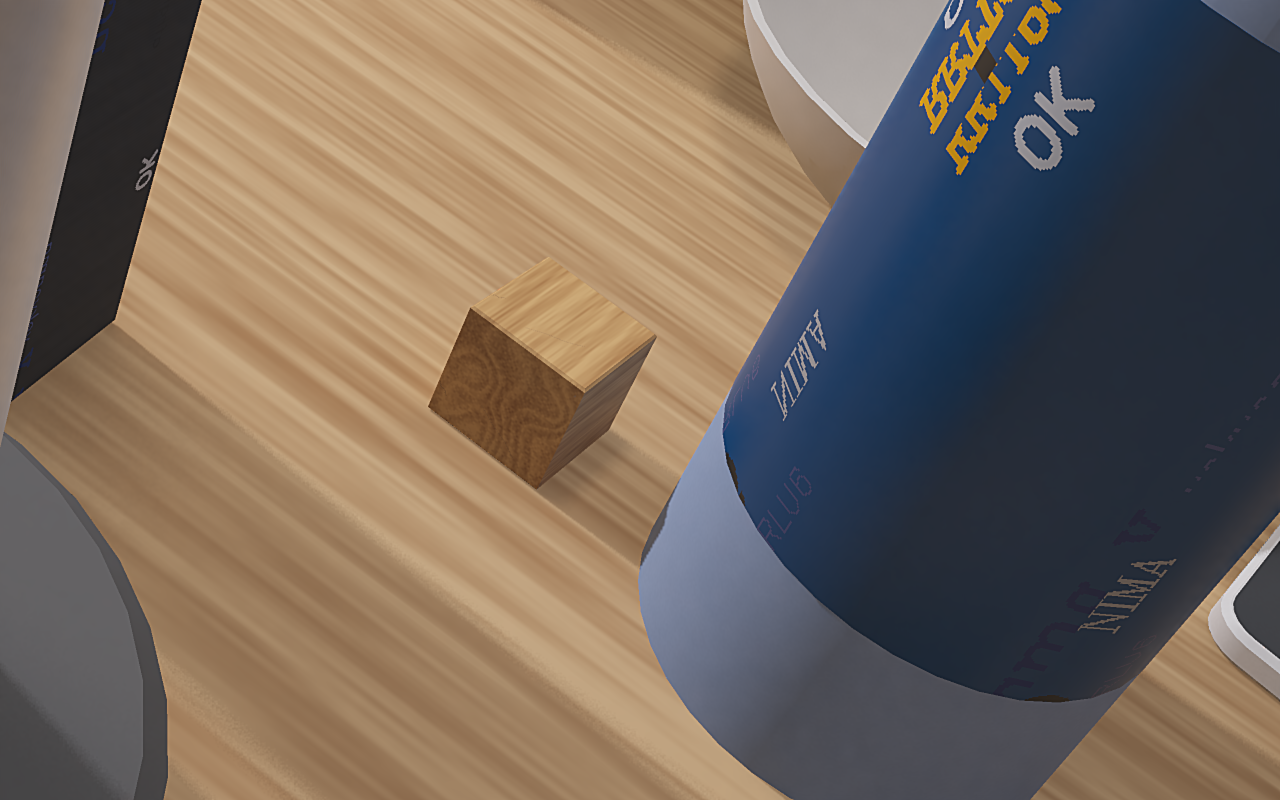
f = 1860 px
Query: Checking: how far is the block at pixel (540, 371) from my camera right now in cm? Reply in plain English.
Result: The distance from the camera to the block at pixel (540, 371) is 34.2 cm.
Query: Checking: how far is pixel (917, 136) from my camera right now in cm? Reply in plain English.
Result: The distance from the camera to pixel (917, 136) is 27.5 cm.
Query: Checking: how far is pixel (196, 310) from my camera right now in cm? Reply in plain English.
Result: The distance from the camera to pixel (196, 310) is 35.6 cm.
Query: Checking: how far is pixel (1244, 602) from my camera right now in cm? Reply in plain English.
Result: The distance from the camera to pixel (1244, 602) is 40.3 cm.
Query: Checking: how far is pixel (171, 161) from my camera right now in cm? Reply in plain English.
Result: The distance from the camera to pixel (171, 161) is 38.6 cm.
Query: Checking: how far is pixel (1253, 151) from my camera right now in cm? Reply in plain English.
Result: The distance from the camera to pixel (1253, 151) is 23.7 cm.
Query: Camera-to-pixel (666, 602) range in cm? Reply in plain English.
Result: Judging by eye, pixel (666, 602) is 33.3 cm from the camera.
Query: How far does pixel (633, 328) lie from the point of view of this shot in cm? Reply in plain English.
Result: From where the picture was taken, pixel (633, 328) is about 35.8 cm away.
